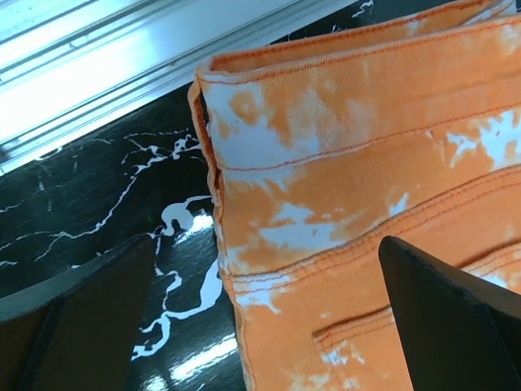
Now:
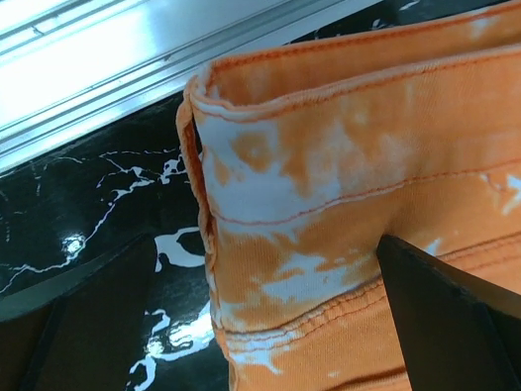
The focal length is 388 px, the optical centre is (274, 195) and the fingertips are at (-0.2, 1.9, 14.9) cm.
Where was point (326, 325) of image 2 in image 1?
[317, 273]
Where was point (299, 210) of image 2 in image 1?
[285, 159]
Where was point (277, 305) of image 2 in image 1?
[273, 249]
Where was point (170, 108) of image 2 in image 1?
[179, 98]
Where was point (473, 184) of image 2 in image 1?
[422, 141]
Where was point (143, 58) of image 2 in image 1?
[154, 63]
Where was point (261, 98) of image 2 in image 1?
[249, 68]
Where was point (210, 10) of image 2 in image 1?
[207, 23]
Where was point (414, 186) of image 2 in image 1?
[378, 145]
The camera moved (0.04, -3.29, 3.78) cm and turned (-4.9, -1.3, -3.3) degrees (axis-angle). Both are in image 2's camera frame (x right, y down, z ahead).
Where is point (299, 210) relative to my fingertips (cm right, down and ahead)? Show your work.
In image 1: (285, 159)
Lens distortion: small
With the camera's turn undone = (285, 159) rotated by (4.9, 1.3, 3.3) degrees = (297, 126)
Disparity in y = 126 − 210 = -84 px
Pixels from centre = 126 − 195 = -69 px
Depth = (focal length × move down − pixels from centre × move ahead) ÷ disparity = (388 × (-3.29) − (-69) × 3.78) ÷ (-84) = (-1276.52 − (-260.82)) ÷ (-84) = -1015.7 ÷ (-84) = 12.1 cm
Right of the camera = (x − centre x) × depth ÷ focal length = (299 − 274) × 12.1 ÷ 388 = 0.8 cm
Down from the camera = (y − centre y) × depth ÷ focal length = (210 − 195) × 12.1 ÷ 388 = 0.5 cm
From the fingertips = (right, down, depth) − fingertips = (0.8, 0.5, 12.1) − (-0.2, 1.9, 14.9) = (1.0, -1.4, -2.8) cm
Would the fingertips close on that exact spot? no
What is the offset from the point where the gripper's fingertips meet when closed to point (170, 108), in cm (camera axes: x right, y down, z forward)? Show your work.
In image 1: (179, 98)
Lens distortion: small
With the camera's turn undone = (179, 98) rotated by (4.9, 1.3, 3.3) degrees = (193, 57)
Disparity in y = 57 − 108 = -51 px
Pixels from centre = 57 − 195 = -138 px
Depth = (focal length × move down − pixels from centre × move ahead) ÷ disparity = (388 × (-3.29) − (-138) × 3.78) ÷ (-51) = (-1276.52 − (-521.64)) ÷ (-51) = -754.88 ÷ (-51) = 14.8 cm
Right of the camera = (x − centre x) × depth ÷ focal length = (170 − 274) × 14.8 ÷ 388 = -4.0 cm
Down from the camera = (y − centre y) × depth ÷ focal length = (108 − 195) × 14.8 ÷ 388 = -3.3 cm
From the fingertips = (right, down, depth) − fingertips = (-4.0, -3.3, 14.8) − (-0.2, 1.9, 14.9) = (-3.8, -5.2, -0.1) cm
Would the fingertips close on that exact spot? no
